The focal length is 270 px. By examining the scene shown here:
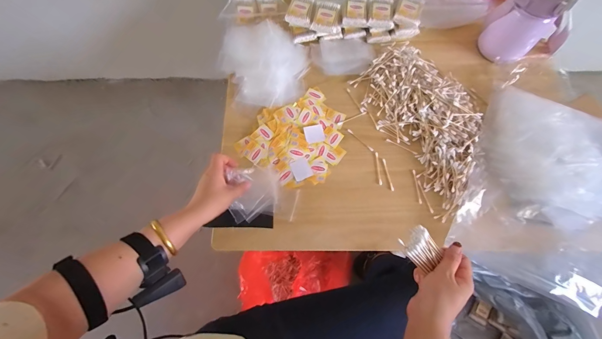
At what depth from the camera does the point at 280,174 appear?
1.894ft

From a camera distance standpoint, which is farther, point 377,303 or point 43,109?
point 43,109

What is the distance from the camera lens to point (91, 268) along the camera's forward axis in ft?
1.135

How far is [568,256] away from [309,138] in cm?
51.5

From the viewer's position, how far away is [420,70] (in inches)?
24.19

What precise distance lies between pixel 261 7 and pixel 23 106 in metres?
1.241

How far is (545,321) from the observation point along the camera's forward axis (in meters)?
0.981

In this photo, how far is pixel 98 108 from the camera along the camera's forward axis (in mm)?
1205

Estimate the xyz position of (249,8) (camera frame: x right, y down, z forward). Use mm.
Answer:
(-126, -391, 668)

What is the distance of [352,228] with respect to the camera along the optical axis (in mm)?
540

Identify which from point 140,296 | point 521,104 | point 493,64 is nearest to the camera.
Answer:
point 140,296

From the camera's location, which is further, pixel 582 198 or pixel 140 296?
pixel 582 198

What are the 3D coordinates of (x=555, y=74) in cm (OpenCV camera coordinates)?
(57.5, -21.6, 62.0)

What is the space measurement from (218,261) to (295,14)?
868 millimetres

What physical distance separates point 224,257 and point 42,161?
2.740ft

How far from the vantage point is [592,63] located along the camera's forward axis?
1438mm

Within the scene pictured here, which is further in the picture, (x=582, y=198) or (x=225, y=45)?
(x=225, y=45)

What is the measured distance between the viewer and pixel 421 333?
0.324 metres

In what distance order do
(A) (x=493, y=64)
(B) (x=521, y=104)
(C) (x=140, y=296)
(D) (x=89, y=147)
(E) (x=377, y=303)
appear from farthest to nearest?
(D) (x=89, y=147) > (A) (x=493, y=64) > (B) (x=521, y=104) > (E) (x=377, y=303) > (C) (x=140, y=296)

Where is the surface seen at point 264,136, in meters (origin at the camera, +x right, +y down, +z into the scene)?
(-0.080, -0.071, 0.598)

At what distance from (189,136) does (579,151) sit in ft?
4.509

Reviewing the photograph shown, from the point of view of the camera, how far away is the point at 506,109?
580 millimetres

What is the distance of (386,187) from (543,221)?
0.281 meters
